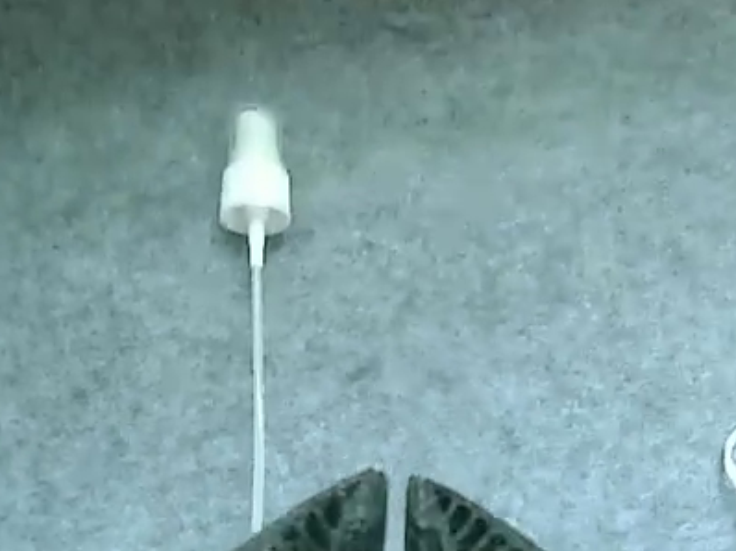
Input: whats closer to the camera the surface at (524, 21) or the surface at (307, 450)
A: the surface at (307, 450)
B: the surface at (524, 21)
Output: A
Input: Is the surface at (468, 250) less than 20 centimeters away from where the picture was taken?
A: No
B: Yes
Output: A
Input: In this picture, how far from the camera is the surface at (180, 520)?
A: 43.8 centimeters
B: 73.0 centimeters
C: 26.2 centimeters
D: 15.7 centimeters
Output: C
Input: For this image, is the surface at (139, 19) less than 80 centimeters away from the camera?
A: Yes
B: No
Output: A
Input: Along the viewing direction, how far away is the surface at (638, 466)?
A: 27.3 centimeters
B: 58.2 centimeters
Output: A
Input: What's the range from the camera to the surface at (89, 87)?
A: 31.1 centimeters
B: 123.6 centimeters
C: 15.6 centimeters
D: 62.0 centimeters
Output: A
Input: How far would I have to move to get from the surface at (524, 21) to the surface at (638, 466) in a straight line?
A: 17.5 centimeters
B: 10.2 centimeters
Output: A
Input: How far does the surface at (89, 87) sit from the surface at (307, 450)?
A: 26.7 centimeters
B: 14.9 centimeters
Output: B
